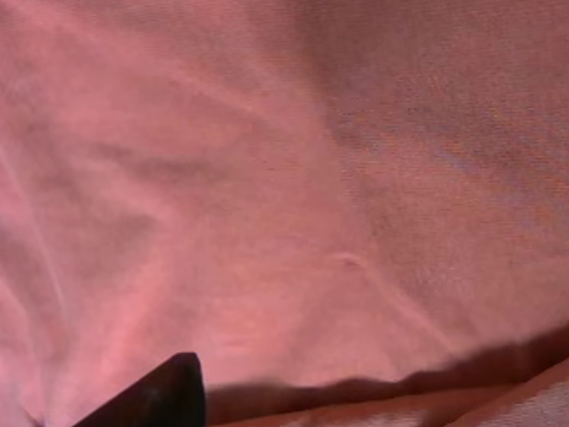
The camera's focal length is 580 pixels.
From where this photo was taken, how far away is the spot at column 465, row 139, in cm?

About 12.6cm.

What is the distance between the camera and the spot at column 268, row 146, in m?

It's 0.151m away.

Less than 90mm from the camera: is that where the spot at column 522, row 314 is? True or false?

false

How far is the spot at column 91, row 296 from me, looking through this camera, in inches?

8.4in, roughly.

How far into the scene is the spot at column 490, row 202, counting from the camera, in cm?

Roughly 13.1cm from the viewpoint.

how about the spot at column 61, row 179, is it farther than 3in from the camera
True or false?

true

